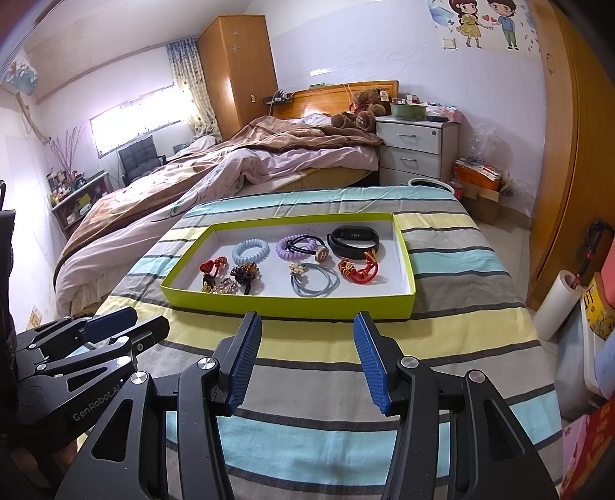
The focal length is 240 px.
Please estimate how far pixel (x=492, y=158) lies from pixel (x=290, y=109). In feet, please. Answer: They're about 6.2 ft apart.
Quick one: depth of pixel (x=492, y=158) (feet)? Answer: Somewhere near 3.4 ft.
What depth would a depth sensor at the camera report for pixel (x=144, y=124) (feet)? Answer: Its depth is about 6.6 ft.
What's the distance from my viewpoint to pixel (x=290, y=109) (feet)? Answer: I'd say 6.7 ft.
